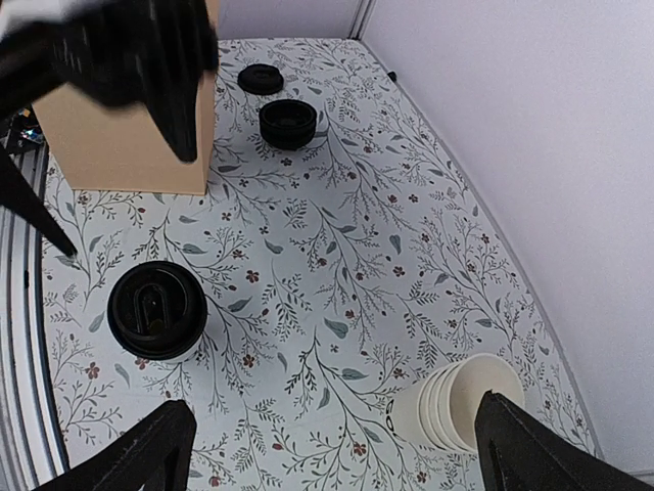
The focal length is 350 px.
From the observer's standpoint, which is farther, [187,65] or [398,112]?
[398,112]

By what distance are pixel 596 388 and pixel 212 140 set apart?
73.6cm

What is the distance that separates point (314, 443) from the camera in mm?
341

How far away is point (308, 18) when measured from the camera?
0.750 m

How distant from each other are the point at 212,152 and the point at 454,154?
0.455 meters

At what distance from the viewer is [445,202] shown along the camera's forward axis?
57.2cm

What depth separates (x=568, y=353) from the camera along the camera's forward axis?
1.590ft

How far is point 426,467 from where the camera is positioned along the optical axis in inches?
13.84

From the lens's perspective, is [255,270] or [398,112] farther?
[398,112]

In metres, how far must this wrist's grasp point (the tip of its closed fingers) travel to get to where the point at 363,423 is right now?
0.316

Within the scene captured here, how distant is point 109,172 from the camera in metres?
0.390

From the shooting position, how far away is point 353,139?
0.588 m

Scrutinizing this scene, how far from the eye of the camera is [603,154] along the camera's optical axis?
383 millimetres

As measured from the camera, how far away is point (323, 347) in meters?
0.400

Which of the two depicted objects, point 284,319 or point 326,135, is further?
point 326,135

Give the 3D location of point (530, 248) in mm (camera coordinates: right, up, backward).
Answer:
(354, -9, -540)

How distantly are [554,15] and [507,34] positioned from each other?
99 mm

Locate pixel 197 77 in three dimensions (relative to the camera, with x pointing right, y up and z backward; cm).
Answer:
(-6.6, 8.3, -15.3)

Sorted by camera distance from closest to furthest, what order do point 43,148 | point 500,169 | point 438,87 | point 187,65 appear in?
point 187,65, point 43,148, point 500,169, point 438,87

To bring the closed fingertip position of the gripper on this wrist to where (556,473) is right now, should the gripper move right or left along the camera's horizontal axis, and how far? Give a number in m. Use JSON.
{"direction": "right", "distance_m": 0.049}

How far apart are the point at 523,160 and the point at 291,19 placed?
0.629 m

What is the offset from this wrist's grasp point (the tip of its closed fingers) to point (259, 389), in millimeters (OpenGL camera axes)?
(-78, -109, -264)

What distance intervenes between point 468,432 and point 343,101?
591mm

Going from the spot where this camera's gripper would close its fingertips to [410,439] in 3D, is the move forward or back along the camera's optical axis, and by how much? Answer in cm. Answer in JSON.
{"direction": "forward", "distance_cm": 22.0}

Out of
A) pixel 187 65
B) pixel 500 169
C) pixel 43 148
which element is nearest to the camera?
pixel 187 65

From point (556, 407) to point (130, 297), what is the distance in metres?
0.598

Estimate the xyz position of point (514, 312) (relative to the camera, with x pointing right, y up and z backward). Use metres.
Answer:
(0.299, -0.111, -0.498)
